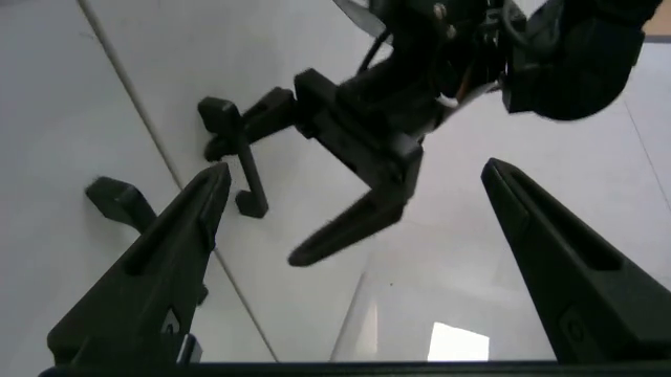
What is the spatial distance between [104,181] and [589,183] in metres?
1.225

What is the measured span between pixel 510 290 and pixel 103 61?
0.904 m

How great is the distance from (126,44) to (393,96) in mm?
155

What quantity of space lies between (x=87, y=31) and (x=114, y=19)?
0.60 inches

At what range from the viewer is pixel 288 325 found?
0.427 metres

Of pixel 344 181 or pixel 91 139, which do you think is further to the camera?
pixel 344 181

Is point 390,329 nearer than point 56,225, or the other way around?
point 56,225

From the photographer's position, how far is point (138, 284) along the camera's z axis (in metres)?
0.076

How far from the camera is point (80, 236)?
17.2 cm

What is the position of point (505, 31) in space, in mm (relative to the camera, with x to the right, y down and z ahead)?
(116, -109, 228)

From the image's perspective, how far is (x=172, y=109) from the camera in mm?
210

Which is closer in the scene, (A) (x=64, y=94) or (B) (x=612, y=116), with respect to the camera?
(A) (x=64, y=94)

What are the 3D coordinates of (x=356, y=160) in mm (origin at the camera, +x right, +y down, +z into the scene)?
(15, -21, 217)

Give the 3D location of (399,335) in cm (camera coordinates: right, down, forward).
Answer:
(15.2, 32.6, 78.2)

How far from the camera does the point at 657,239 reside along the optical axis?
2.938 ft

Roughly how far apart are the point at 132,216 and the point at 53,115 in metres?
0.056

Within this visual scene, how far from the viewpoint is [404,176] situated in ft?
0.638

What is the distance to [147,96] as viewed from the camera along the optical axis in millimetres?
193

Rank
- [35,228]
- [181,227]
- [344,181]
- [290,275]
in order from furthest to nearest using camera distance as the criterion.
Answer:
[344,181]
[290,275]
[35,228]
[181,227]

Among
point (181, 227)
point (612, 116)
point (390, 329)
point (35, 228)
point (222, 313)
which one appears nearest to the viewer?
point (181, 227)

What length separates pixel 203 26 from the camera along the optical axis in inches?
8.78

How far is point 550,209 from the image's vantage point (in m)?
0.099

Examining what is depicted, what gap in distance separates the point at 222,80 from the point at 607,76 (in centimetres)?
25.9
